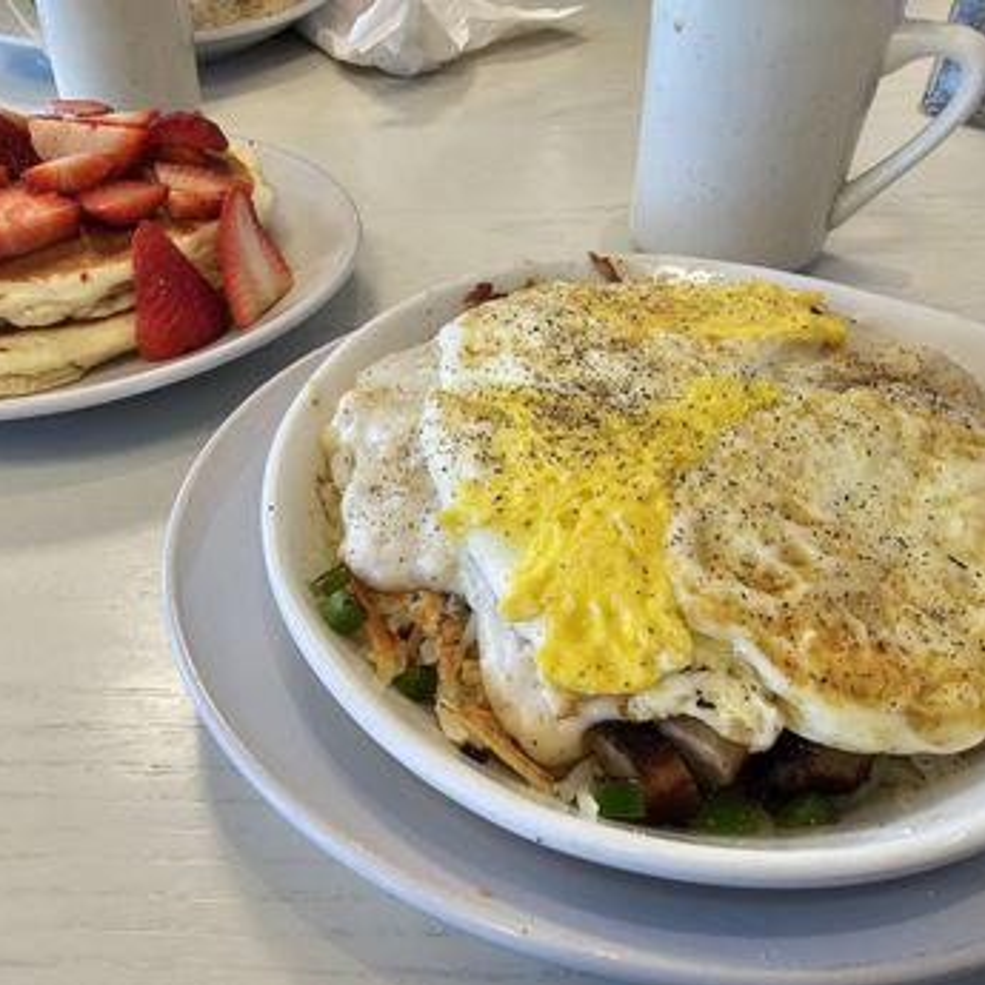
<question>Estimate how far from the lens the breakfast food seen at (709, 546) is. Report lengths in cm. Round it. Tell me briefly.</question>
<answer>Approximately 35 cm.</answer>
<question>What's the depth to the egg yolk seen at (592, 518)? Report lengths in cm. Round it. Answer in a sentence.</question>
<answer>The depth is 35 cm.</answer>
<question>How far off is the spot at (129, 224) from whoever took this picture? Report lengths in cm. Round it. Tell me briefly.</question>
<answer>Depth: 51 cm.</answer>
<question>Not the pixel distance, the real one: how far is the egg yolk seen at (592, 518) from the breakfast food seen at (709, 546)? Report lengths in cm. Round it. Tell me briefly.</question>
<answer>Roughly 3 cm.</answer>
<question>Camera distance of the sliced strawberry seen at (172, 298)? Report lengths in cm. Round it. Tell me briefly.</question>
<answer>About 48 cm.</answer>
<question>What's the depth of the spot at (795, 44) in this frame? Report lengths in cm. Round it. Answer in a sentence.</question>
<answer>That's 48 cm.</answer>
